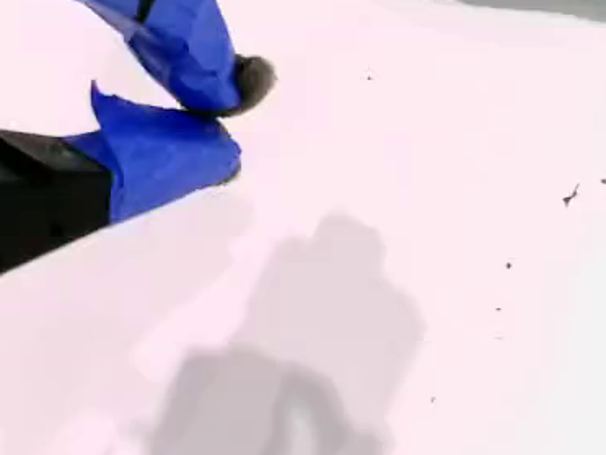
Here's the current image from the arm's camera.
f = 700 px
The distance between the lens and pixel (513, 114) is 16.8 centimetres.
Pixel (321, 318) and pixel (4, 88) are 15.7 centimetres apart.
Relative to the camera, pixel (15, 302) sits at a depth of 21.7 centimetres.
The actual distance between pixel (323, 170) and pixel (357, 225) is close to 2.0 centimetres.
